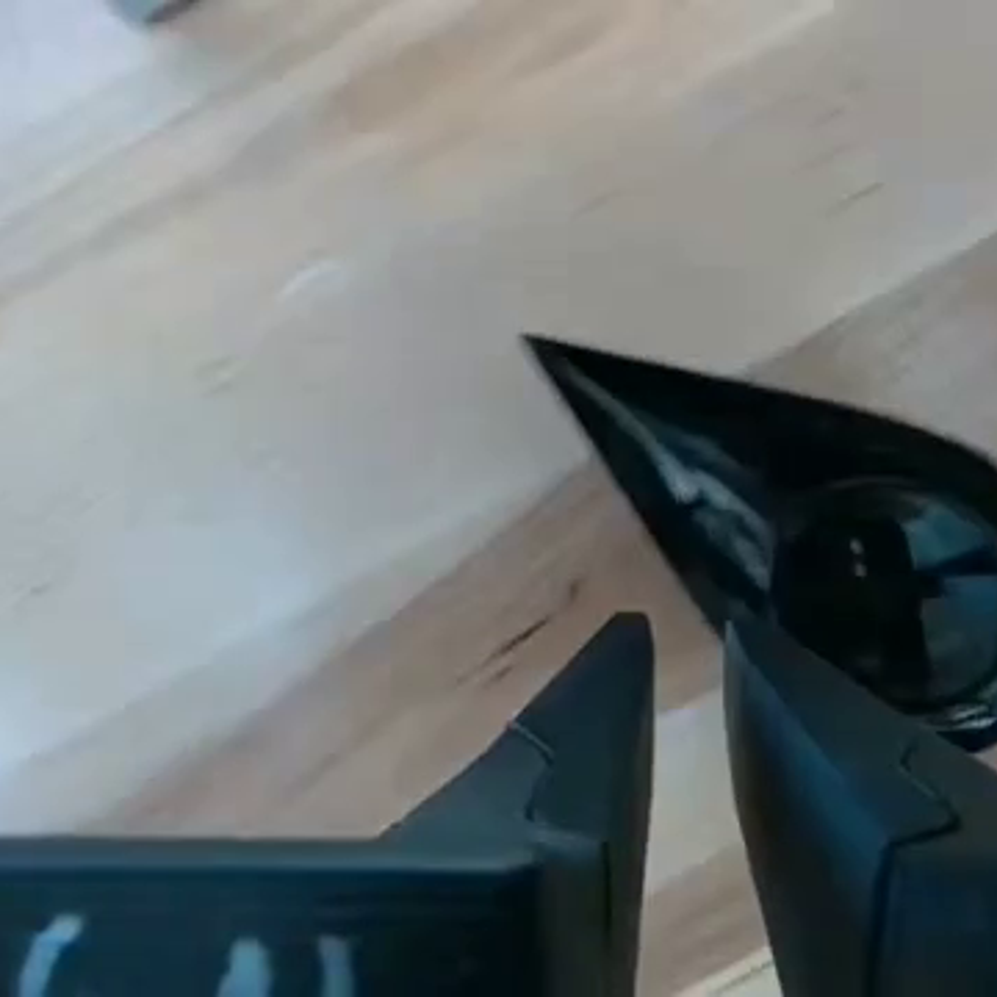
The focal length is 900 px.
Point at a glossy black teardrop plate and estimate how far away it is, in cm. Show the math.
Pixel: (837, 522)
Endpoints: (745, 604), (841, 404)
Size in the image = sqrt((841 - 745)^2 + (604 - 404)^2) = 222 px
Physical size ≈ 3.4 cm
Distance from the camera = focal length * physical size / size in the image = 900 * 3.4 / 222 = 13.8 cm
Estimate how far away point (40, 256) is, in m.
0.139
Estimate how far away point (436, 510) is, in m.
0.143
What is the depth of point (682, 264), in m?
0.142
